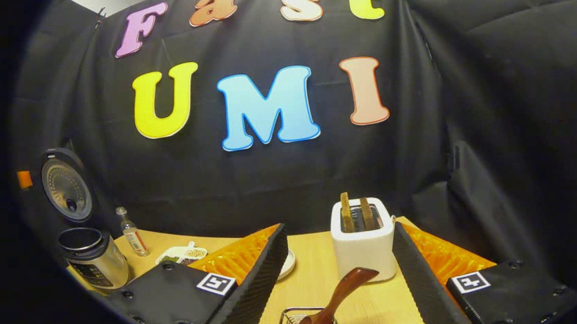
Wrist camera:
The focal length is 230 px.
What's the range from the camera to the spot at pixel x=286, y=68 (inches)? 30.1 inches.
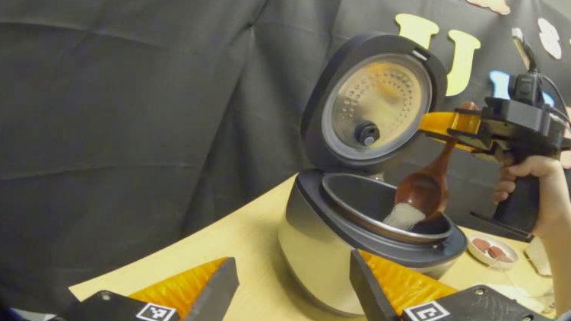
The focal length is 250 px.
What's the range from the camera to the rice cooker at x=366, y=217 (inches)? 10.1 inches.
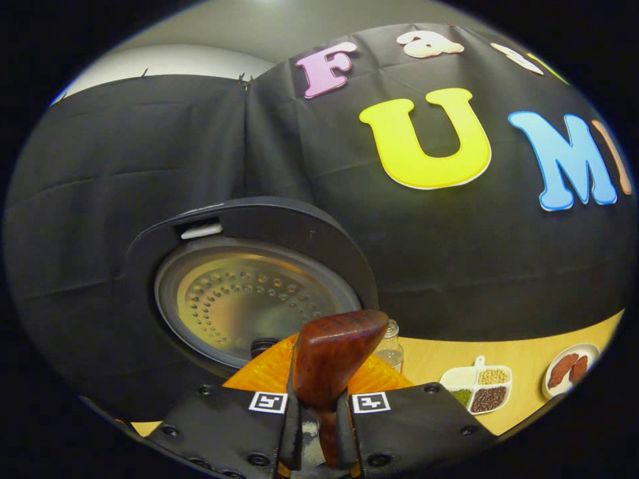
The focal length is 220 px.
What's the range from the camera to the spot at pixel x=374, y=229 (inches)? 21.6 inches.
